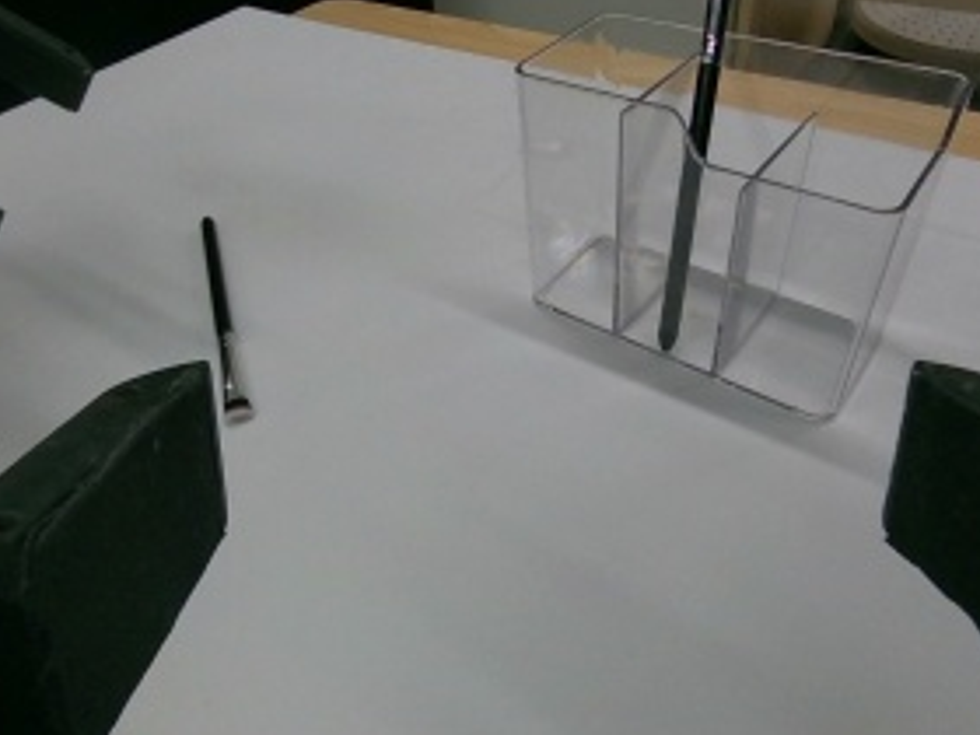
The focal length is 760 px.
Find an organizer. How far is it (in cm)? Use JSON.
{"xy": [834, 124], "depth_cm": 25.3}
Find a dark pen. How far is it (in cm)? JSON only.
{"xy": [236, 397], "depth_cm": 29.0}
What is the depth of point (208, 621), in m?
0.227
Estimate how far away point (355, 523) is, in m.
0.248
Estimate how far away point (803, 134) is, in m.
0.249
